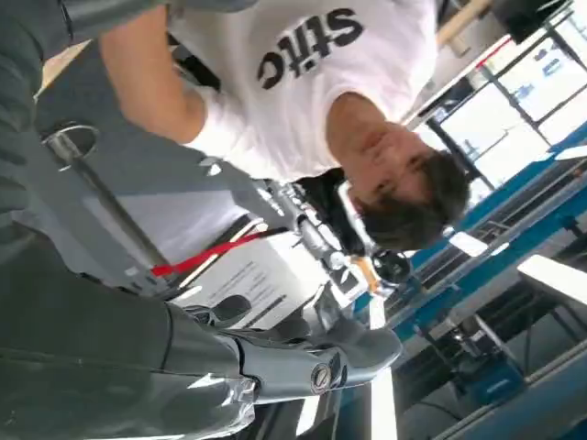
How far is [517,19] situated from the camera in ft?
8.248

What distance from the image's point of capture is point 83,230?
140.5 centimetres

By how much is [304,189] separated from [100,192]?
1.037 m

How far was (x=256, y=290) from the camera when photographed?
23.946ft

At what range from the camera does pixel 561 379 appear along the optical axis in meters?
1.999

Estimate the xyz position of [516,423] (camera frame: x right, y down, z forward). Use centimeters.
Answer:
(116.3, 106.4, 202.9)

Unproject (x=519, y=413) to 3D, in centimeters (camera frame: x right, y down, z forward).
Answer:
(117.5, 100.9, 202.5)

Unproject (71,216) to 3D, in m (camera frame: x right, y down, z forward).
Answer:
(-0.793, -0.011, 1.414)

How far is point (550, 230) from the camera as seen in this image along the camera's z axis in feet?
12.898

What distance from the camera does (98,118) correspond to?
2.083 metres

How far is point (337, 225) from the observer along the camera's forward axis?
6.919 feet

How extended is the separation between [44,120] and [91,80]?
280 mm

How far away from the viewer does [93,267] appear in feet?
4.419

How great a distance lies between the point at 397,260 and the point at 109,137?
1800mm

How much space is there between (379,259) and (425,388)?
1656 millimetres

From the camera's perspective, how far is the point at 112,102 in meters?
2.068
